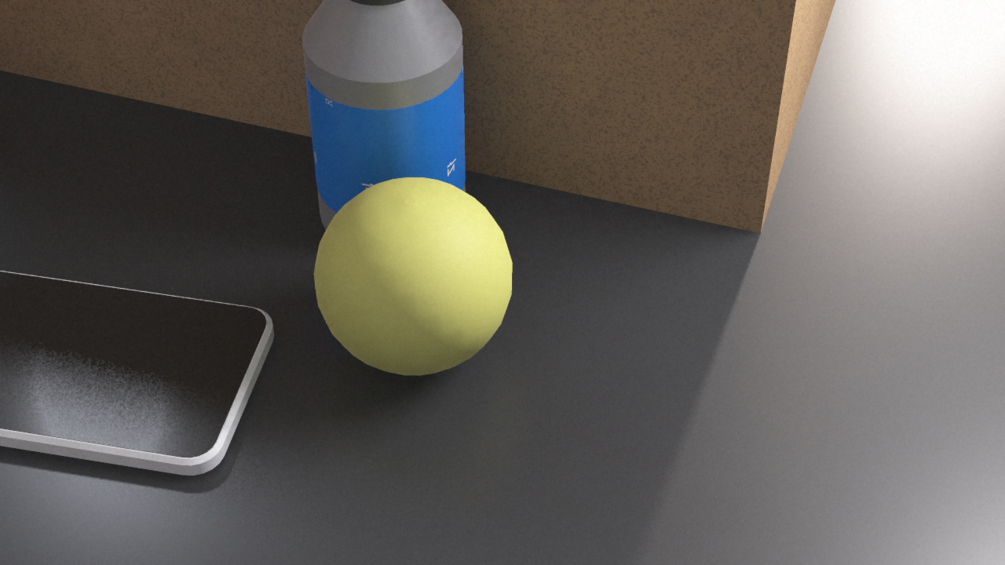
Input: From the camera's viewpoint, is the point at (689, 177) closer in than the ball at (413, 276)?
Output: No.
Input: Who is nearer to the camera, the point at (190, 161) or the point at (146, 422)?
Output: point at (146, 422)
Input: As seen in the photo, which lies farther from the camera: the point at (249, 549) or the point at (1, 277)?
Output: point at (1, 277)
